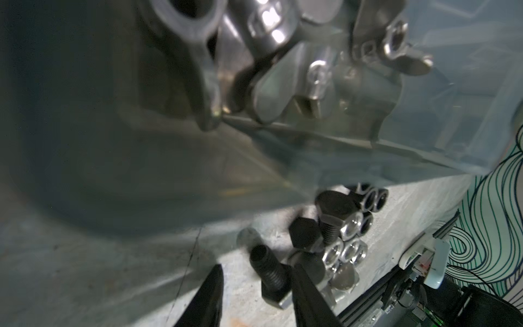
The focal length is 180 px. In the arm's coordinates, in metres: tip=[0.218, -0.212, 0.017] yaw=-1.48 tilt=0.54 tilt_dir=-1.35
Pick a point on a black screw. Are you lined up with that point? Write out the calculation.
Black screw: pixel (269, 278)
Going straight down, the gripper lands at: (251, 266)
Offset right in the image ~ 0.009 m
Offset up in the image ~ -0.009 m
Image right, in the arm's axes = (cos(yaw), sin(yaw)) = (cos(-1.48), sin(-1.48)) = (0.091, -0.996)
Image up, in the arm's axes = (-sin(yaw), cos(yaw)) = (0.996, 0.091)
Move = offset right * image right + offset up * image up = 0.009 * (0.091, -0.996) + (-0.009) * (0.996, 0.091) = (-0.008, -0.010) m
Goal = tip + move = (0.218, -0.212) + (-0.008, -0.010) = (0.210, -0.222) m
Distance to move = sqrt((-0.008)**2 + (-0.010)**2) = 0.013 m
Lined up (within 0.02 m)? 0.013 < 0.02, so yes
